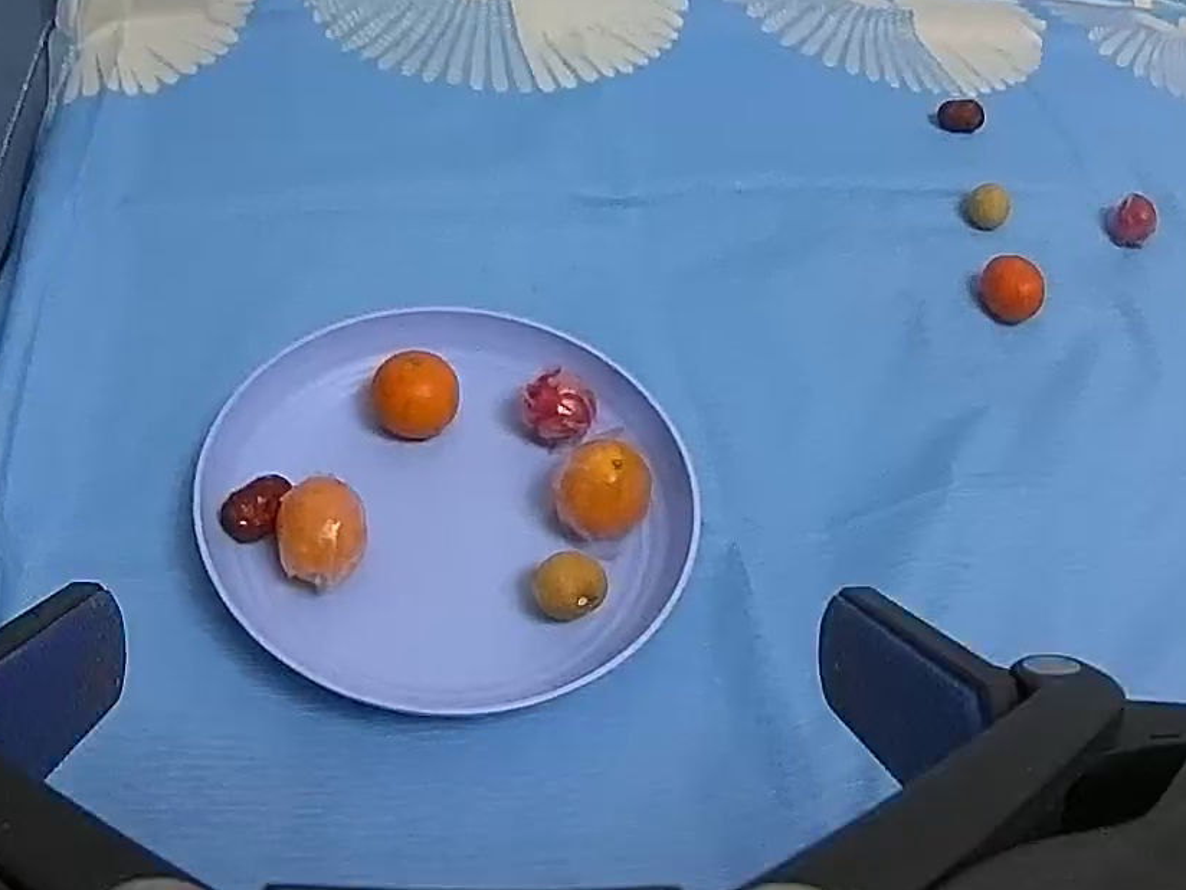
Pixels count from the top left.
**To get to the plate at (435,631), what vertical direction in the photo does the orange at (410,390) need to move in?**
down

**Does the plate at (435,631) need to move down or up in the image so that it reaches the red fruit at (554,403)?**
up

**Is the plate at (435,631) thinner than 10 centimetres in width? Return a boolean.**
false

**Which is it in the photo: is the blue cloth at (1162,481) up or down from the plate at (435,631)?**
up

